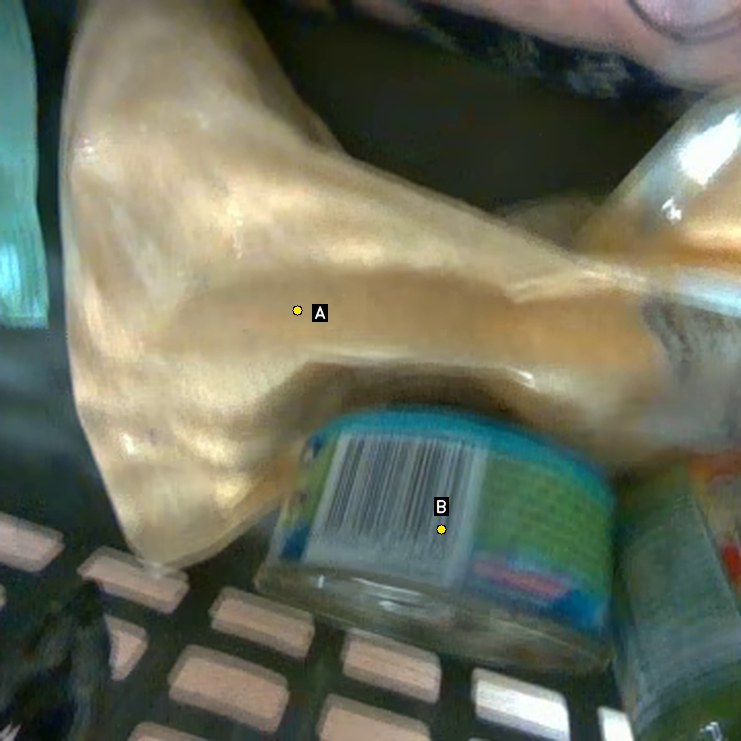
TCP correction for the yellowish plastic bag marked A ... Left by 29 mm, up by 24 mm.
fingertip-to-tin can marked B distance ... 30 mm.
